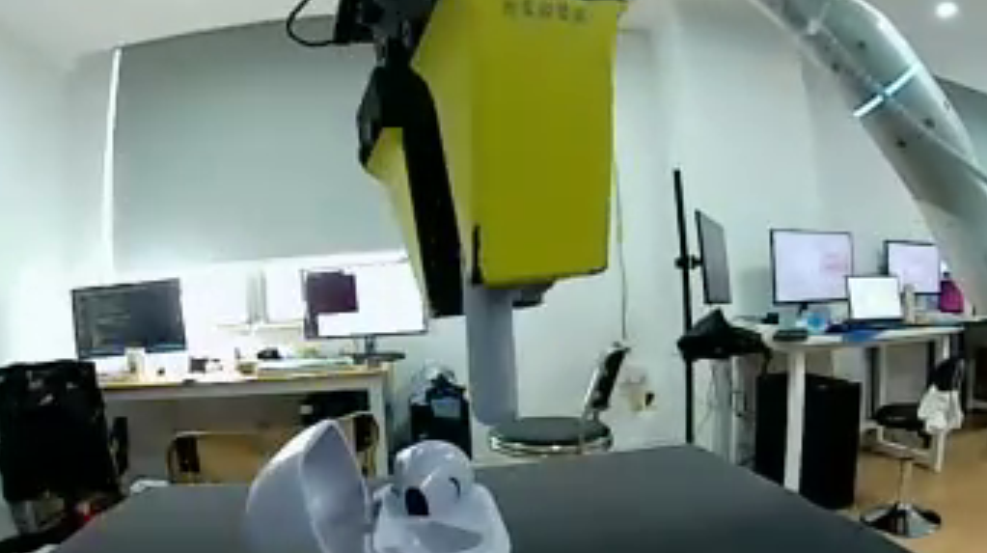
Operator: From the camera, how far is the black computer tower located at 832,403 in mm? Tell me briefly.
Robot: I'd say 2030 mm.
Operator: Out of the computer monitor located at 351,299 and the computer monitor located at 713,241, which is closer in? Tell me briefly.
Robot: Going with the computer monitor located at 713,241.
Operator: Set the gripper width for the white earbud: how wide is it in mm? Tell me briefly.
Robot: Around 14 mm across.
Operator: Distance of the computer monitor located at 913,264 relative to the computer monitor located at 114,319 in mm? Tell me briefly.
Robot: approx 4233 mm
